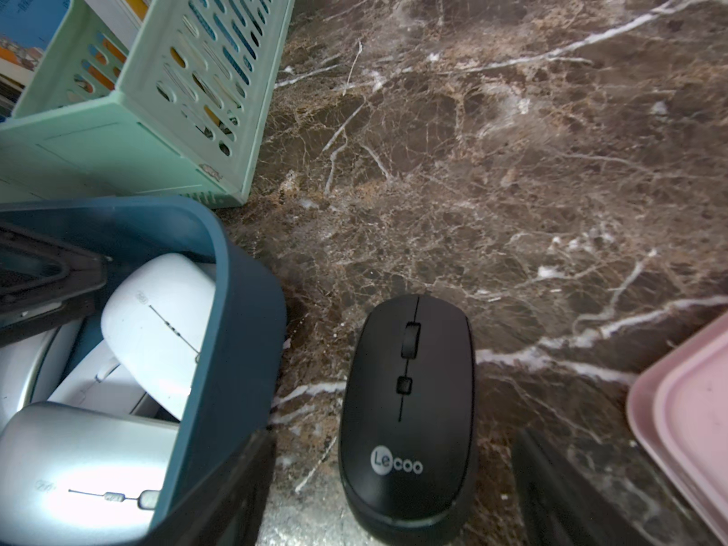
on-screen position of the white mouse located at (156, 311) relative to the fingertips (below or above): above
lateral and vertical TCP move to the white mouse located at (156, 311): 122 millimetres to the left and 0 millimetres up
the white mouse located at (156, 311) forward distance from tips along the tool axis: 70 millimetres
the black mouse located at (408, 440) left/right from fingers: 7 millimetres to the right
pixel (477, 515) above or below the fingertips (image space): below
